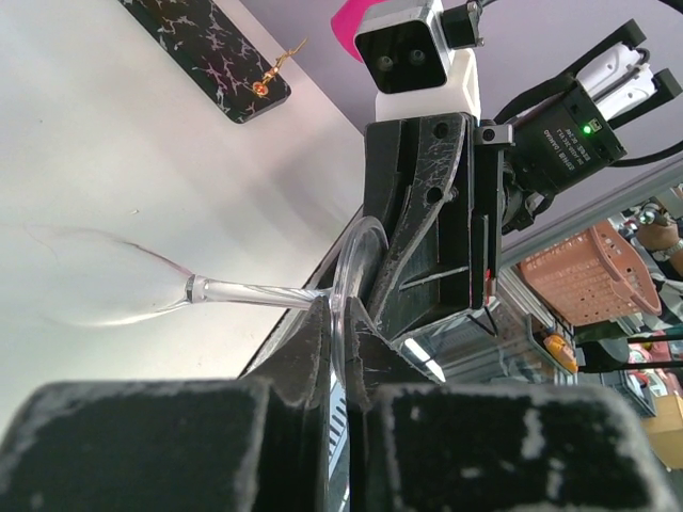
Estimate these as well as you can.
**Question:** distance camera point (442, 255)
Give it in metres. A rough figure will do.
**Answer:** 0.21 metres

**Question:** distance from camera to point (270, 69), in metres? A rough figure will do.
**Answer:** 0.62 metres

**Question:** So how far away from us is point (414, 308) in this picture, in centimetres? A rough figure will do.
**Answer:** 20 centimetres

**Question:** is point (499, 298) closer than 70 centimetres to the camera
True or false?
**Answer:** false

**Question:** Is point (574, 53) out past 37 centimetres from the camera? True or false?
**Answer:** true

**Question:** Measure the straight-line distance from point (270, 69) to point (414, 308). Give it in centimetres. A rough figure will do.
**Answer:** 54 centimetres

